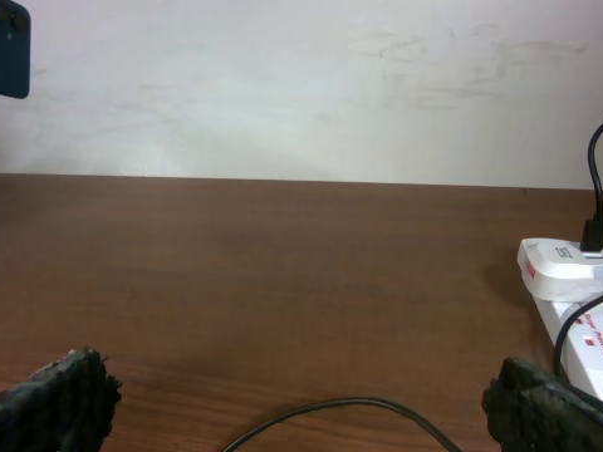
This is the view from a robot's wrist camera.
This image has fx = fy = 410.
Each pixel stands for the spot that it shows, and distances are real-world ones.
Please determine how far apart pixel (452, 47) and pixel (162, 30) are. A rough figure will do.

roughly 399 millimeters

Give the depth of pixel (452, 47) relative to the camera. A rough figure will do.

It's 518 millimeters away.

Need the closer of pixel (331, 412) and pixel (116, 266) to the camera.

Pretty sure it's pixel (331, 412).

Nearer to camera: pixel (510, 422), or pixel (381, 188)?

Pixel (510, 422) is closer to the camera.

